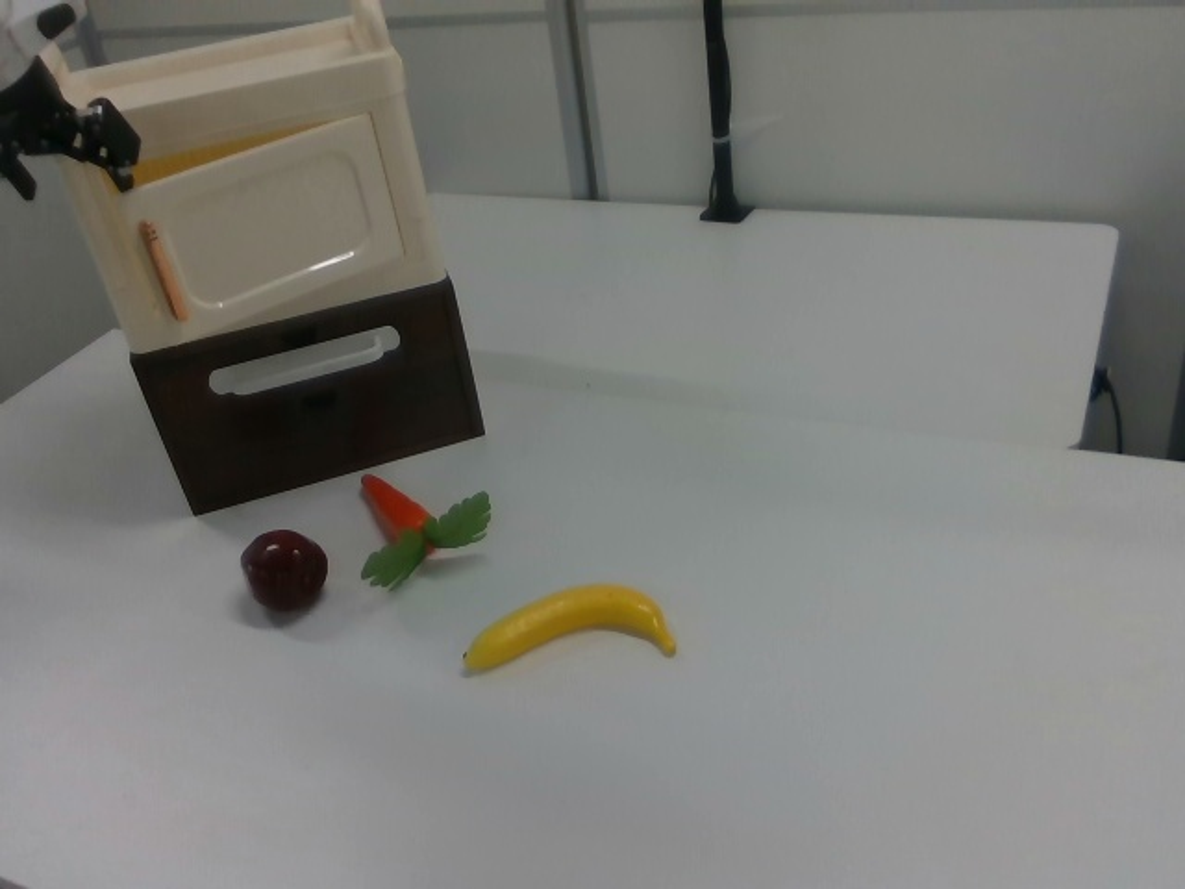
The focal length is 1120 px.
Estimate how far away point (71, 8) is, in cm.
89.0
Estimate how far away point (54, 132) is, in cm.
96.0
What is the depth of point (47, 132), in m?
0.96
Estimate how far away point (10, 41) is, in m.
0.86
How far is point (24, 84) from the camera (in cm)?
89.6
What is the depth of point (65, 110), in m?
0.95
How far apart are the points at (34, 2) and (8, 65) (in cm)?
5.3
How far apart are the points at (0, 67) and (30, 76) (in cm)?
3.6
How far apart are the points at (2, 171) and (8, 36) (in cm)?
18.2
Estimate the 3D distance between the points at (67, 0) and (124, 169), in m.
0.17
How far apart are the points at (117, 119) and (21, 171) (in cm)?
12.7
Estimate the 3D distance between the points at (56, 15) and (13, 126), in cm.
9.9
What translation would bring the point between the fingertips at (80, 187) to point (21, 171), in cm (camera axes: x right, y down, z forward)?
-4.5, -1.1, -2.0
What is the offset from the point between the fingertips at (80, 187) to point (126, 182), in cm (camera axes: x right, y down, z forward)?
5.0, -0.1, -1.7
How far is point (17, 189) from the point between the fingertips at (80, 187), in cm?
5.3
